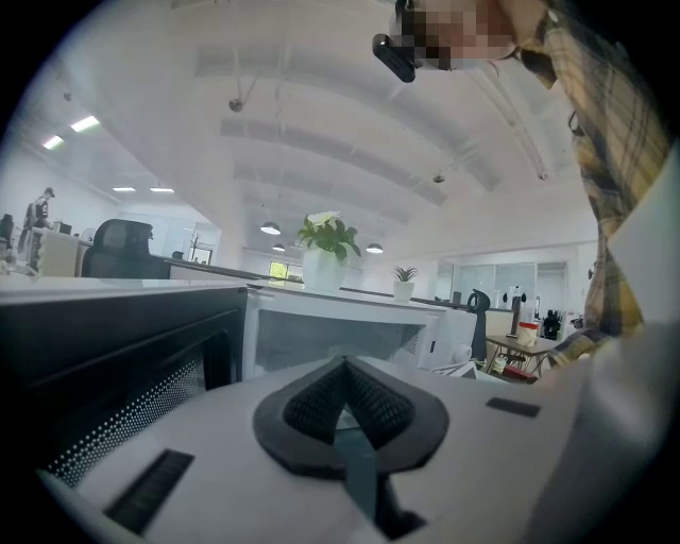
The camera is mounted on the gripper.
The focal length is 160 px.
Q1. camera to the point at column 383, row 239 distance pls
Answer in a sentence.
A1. From the viewpoint of this photo, the point at column 383, row 239 is 5.46 metres away.

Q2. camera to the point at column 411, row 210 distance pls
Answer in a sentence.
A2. From the viewpoint of this photo, the point at column 411, row 210 is 4.08 metres away.

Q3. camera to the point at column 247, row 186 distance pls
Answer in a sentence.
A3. From the viewpoint of this photo, the point at column 247, row 186 is 3.62 metres away.

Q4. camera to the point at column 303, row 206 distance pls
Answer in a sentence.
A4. From the viewpoint of this photo, the point at column 303, row 206 is 4.39 metres away.

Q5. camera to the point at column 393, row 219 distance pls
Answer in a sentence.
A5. From the viewpoint of this photo, the point at column 393, row 219 is 4.55 metres away.

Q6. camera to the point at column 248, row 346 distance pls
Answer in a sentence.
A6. From the viewpoint of this photo, the point at column 248, row 346 is 0.18 metres away.

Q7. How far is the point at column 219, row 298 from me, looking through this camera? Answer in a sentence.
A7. Looking through the camera, the point at column 219, row 298 is about 0.11 metres away.

